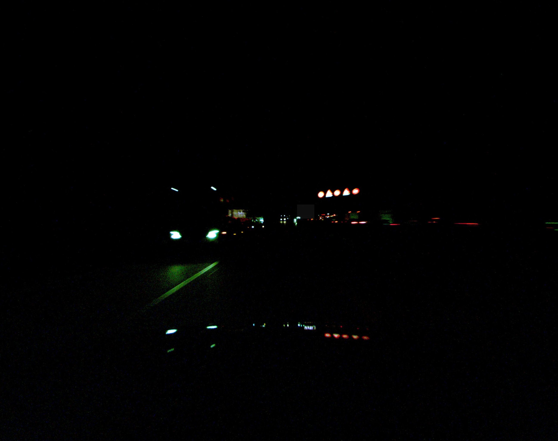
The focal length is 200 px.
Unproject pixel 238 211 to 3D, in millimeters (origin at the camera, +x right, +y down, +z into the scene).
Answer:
(-2840, -781, 13263)

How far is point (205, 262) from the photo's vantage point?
8.11 meters

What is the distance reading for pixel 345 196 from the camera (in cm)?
4313

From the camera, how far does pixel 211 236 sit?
948 centimetres

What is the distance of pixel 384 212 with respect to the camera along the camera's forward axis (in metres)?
29.3

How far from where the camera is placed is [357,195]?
141 ft

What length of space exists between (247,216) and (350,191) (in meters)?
32.2

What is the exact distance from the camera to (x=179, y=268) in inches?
282

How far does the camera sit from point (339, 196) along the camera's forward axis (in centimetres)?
4348

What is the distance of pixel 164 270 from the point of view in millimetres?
7017

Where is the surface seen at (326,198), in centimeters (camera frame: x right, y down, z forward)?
(1040, -528, 4360)

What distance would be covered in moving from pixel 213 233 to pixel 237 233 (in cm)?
358

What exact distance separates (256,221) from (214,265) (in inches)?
562

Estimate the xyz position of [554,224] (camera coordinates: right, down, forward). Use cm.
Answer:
(782, 4, 558)

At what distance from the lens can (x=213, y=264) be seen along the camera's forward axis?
767cm

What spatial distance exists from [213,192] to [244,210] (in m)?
5.63
